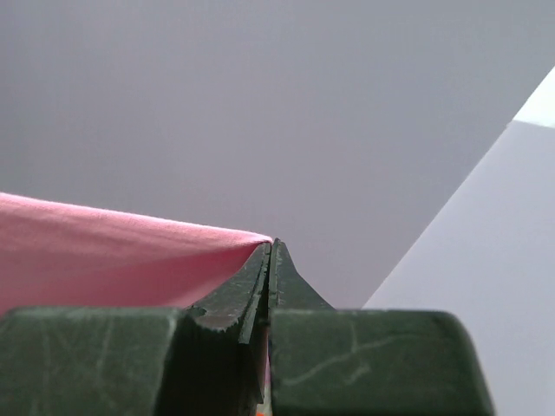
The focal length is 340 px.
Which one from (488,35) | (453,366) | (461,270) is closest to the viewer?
(453,366)

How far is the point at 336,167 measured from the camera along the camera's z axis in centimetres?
72.8

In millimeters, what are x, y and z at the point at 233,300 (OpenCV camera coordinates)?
(-12, 23, 83)

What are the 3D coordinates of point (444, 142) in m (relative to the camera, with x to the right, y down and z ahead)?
(0.323, -0.128, 0.684)

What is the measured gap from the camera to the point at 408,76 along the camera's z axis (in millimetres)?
655

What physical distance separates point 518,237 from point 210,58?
63.4cm

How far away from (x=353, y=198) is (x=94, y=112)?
601mm

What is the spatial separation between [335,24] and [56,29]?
0.572 meters

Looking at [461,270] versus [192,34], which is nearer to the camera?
[461,270]

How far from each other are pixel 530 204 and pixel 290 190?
435 mm

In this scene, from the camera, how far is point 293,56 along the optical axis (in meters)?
0.669

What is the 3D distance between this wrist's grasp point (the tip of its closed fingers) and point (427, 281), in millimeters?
577

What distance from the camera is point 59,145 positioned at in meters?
0.785

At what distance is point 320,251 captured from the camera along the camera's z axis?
2.611 ft

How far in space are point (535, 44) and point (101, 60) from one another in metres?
0.847

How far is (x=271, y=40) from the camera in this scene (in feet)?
2.180

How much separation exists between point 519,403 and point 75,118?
922 millimetres

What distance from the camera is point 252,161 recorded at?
2.442ft

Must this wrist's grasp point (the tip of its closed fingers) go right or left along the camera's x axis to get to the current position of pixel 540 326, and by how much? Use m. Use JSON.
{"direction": "right", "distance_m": 0.312}

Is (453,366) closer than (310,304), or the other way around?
(453,366)

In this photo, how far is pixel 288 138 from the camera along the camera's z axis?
720 millimetres

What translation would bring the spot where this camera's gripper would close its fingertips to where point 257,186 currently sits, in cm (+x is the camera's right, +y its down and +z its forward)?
(-5.3, -6.1, 61.3)

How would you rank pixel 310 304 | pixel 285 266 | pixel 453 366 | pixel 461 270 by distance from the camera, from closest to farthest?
pixel 453 366 → pixel 310 304 → pixel 285 266 → pixel 461 270

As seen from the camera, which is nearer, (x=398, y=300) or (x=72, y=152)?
(x=398, y=300)

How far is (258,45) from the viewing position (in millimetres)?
670

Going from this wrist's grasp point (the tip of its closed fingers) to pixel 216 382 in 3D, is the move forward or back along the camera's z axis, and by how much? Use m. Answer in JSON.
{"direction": "back", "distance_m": 0.099}

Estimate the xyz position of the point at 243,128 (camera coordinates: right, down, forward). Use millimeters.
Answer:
(-87, -164, 724)
